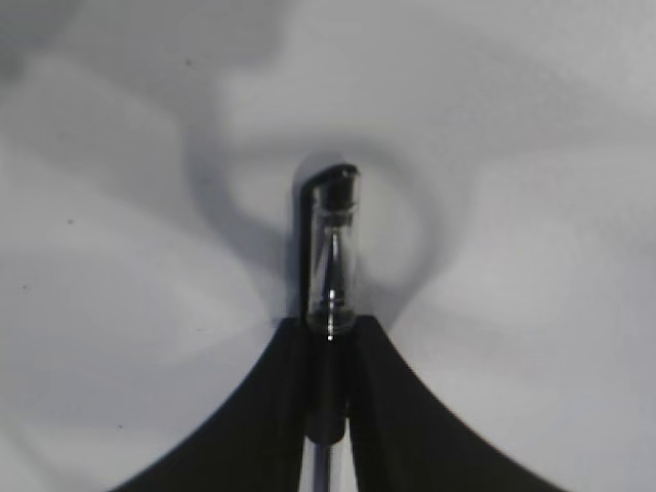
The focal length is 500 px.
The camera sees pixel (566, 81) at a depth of 0.09 meters.
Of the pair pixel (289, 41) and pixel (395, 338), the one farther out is pixel (395, 338).
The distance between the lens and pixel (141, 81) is 0.10 meters.
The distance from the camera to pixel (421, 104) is 0.10 meters.
